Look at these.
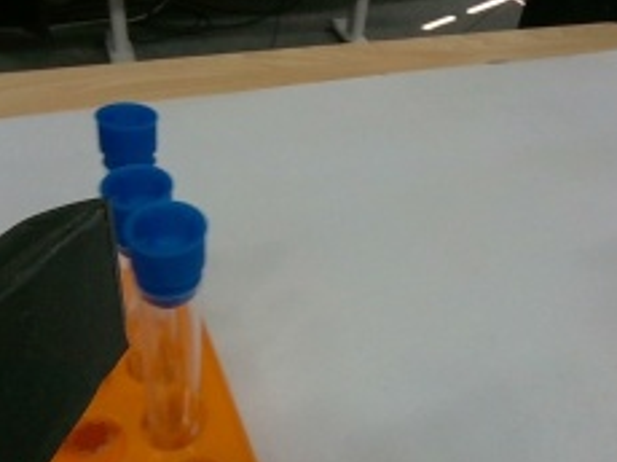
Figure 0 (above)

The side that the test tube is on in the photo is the left.
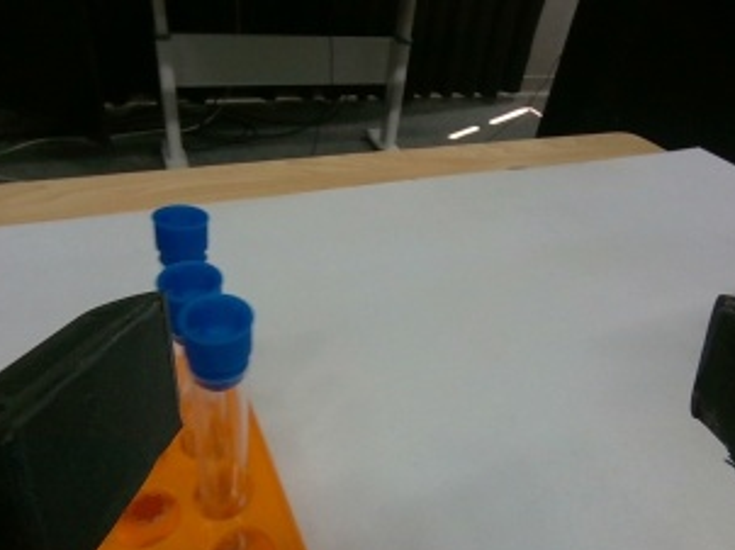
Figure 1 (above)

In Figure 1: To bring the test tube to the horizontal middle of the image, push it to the right.
